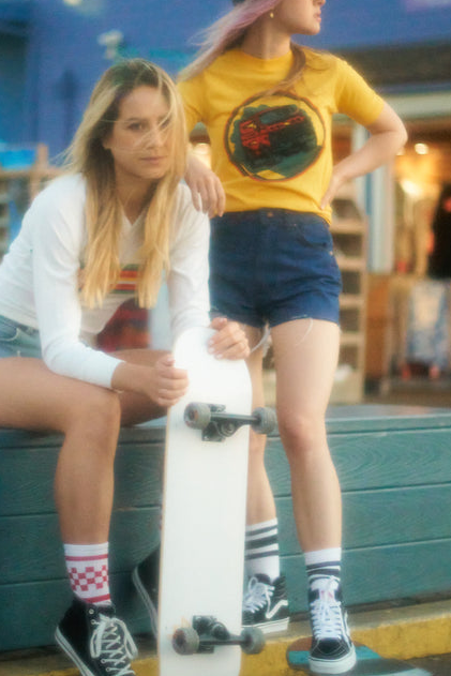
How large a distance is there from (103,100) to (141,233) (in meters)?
0.35

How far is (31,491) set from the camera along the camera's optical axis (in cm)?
323

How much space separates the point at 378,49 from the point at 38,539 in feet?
33.9

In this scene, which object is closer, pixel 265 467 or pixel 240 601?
pixel 240 601

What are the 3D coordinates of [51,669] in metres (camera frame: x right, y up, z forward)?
(-0.41, -0.79, 3.12)

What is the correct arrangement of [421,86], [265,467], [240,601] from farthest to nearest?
[421,86], [265,467], [240,601]

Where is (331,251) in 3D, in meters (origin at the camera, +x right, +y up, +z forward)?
(0.28, 0.23, 3.45)

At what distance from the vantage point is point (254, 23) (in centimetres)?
343

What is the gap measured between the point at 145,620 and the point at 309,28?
1.62 meters

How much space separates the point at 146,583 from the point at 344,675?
0.58m

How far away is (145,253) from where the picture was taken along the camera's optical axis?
330 centimetres

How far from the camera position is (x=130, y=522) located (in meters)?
3.43

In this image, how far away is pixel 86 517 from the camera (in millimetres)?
3010

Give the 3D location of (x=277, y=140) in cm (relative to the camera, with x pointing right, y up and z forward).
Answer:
(14, 51, 337)

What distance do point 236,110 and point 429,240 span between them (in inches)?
432

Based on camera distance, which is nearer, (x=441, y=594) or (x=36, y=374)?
(x=36, y=374)

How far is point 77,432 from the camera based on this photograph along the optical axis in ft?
9.86

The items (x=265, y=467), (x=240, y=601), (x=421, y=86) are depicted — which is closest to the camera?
(x=240, y=601)

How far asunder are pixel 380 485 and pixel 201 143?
4.84 feet

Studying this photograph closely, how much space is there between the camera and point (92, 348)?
3160 millimetres

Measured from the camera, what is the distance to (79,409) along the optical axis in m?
3.02

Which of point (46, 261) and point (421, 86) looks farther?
point (421, 86)

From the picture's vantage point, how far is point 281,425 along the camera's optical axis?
10.9ft
